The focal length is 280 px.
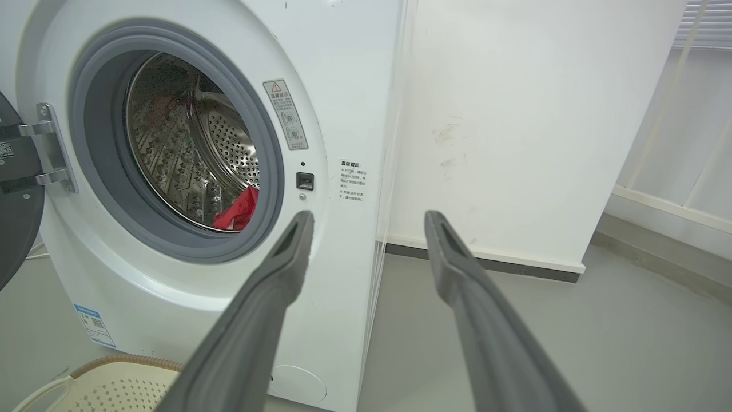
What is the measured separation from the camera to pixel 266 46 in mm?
302

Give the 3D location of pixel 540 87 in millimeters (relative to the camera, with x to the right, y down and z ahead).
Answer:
(492, -326, 774)

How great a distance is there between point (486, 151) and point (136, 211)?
879 mm

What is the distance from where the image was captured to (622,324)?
0.812 meters

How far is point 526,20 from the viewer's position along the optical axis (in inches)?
28.27

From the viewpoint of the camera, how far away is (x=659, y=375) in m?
0.660

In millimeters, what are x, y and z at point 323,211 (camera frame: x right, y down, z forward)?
(-51, 9, 360)

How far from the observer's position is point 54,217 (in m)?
0.453

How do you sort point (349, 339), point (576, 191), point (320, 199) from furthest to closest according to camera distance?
point (576, 191) > point (349, 339) > point (320, 199)

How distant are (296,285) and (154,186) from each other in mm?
587

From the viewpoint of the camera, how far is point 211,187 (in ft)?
2.485

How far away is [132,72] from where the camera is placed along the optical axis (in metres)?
0.422

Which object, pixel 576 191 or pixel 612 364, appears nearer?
pixel 612 364

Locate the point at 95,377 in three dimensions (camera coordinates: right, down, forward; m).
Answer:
(-0.449, 0.291, 0.445)

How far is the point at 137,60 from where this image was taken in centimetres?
40.3

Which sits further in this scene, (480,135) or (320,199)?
(480,135)

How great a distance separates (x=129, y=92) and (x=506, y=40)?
865 mm

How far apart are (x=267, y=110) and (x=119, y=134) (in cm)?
33.2

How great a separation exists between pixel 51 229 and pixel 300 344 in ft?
1.576

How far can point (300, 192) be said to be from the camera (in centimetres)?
37.1

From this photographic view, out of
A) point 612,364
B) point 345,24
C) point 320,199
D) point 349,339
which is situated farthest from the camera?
point 612,364

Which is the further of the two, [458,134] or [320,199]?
[458,134]

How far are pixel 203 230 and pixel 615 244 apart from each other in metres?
1.553
